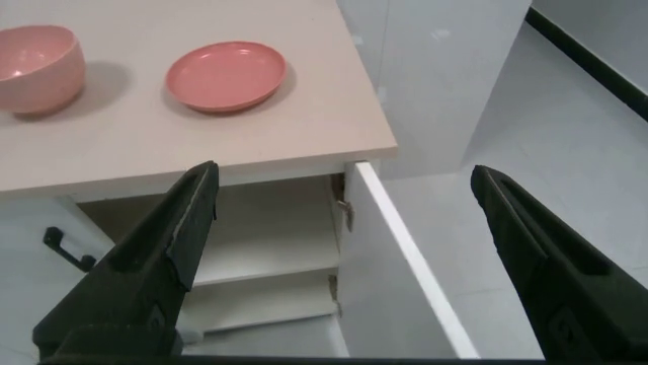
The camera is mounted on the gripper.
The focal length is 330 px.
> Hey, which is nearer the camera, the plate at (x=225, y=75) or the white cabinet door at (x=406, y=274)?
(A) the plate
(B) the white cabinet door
(B) the white cabinet door
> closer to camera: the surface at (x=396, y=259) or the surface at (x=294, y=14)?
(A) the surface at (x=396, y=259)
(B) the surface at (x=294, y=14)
(A) the surface at (x=396, y=259)
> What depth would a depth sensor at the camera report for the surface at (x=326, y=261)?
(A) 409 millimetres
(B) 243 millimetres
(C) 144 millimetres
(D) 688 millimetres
(D) 688 millimetres
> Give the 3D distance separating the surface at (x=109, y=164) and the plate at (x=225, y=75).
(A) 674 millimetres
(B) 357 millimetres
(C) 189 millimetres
(C) 189 millimetres
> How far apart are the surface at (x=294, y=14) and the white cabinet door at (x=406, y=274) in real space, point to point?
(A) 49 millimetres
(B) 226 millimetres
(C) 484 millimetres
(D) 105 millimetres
(C) 484 millimetres
